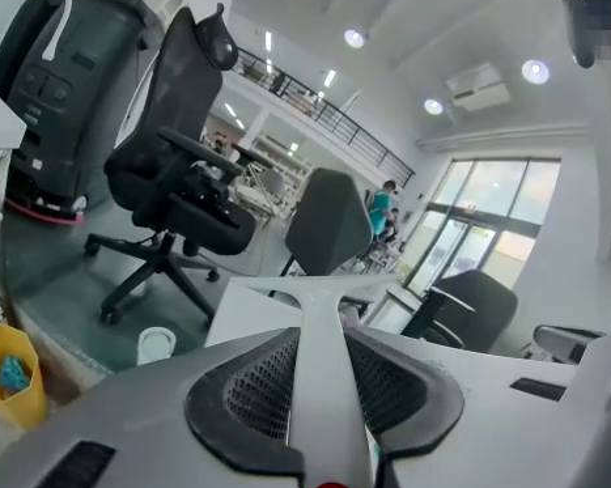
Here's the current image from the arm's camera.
| camera-to-spot at (374, 351) distance | 8cm. |
| the spot at (194, 217) depth | 53cm. |
| shallower of the spot at (275, 270) and the spot at (353, 151) | The spot at (275, 270). |
| real distance the spot at (353, 151) to the spot at (374, 351) | 605cm. |
| the spot at (453, 128) z-depth | 441cm. |
| range to the spot at (293, 131) | 518cm. |
| estimated depth of the spot at (380, 127) | 524cm. |
| direct distance the spot at (453, 128)–the spot at (194, 217) | 693cm. |
